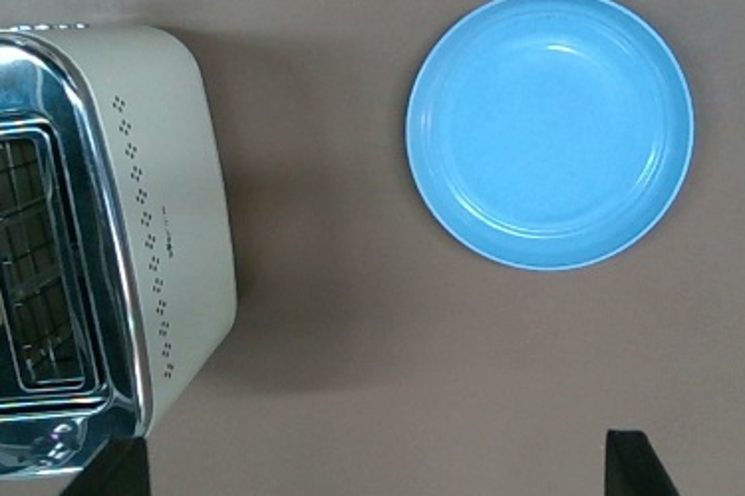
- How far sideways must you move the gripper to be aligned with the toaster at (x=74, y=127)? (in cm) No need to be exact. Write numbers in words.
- Left: seventeen centimetres.
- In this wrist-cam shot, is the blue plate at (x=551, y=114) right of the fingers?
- Yes.
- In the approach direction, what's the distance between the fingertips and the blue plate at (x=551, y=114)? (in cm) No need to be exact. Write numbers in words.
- Thirty-nine centimetres.
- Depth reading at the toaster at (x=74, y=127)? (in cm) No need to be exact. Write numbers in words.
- Thirty-nine centimetres.
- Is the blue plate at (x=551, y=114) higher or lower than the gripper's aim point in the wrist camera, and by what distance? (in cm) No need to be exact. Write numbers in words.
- Up: six centimetres.
